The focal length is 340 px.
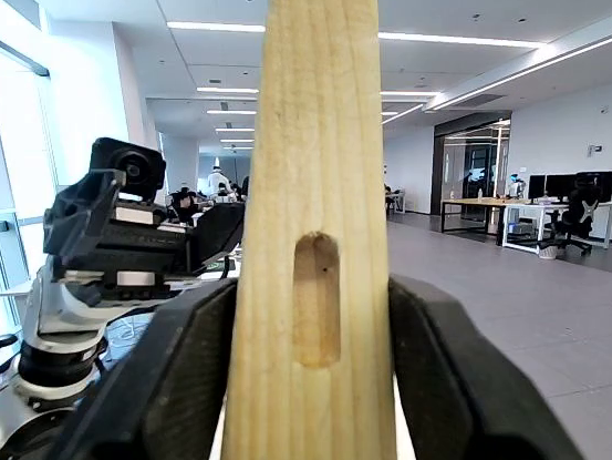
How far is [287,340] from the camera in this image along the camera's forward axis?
0.249 ft

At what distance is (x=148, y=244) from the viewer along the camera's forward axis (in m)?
0.208

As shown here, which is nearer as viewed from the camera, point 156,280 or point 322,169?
point 322,169

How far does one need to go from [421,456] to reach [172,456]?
5.0cm

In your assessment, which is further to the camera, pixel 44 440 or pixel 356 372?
pixel 44 440

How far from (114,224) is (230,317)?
0.141 meters

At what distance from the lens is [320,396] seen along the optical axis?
0.073 m

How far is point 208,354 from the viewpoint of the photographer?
7.5 centimetres

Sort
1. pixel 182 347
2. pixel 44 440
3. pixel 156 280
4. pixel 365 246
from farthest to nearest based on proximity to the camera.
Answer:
pixel 44 440, pixel 156 280, pixel 365 246, pixel 182 347

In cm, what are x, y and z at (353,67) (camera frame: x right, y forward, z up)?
(1.5, 10.5, 4.9)

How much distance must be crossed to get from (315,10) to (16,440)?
1.384ft

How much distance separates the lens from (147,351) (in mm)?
63

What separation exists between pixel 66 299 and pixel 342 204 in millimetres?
267

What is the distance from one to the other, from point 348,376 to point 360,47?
96mm

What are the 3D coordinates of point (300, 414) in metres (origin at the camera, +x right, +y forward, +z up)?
(-0.001, 0.071, -0.040)

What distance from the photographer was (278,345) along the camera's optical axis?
0.247ft

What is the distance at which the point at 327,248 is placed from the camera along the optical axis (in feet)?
0.287

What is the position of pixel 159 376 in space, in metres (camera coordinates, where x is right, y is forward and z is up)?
(-0.026, 0.059, -0.026)

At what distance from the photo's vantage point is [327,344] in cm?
8.0

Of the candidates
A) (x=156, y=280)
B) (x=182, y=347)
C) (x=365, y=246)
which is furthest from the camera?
(x=156, y=280)

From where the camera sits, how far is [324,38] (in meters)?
0.108

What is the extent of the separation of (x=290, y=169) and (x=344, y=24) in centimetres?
5.4

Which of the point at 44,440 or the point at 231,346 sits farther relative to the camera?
the point at 44,440
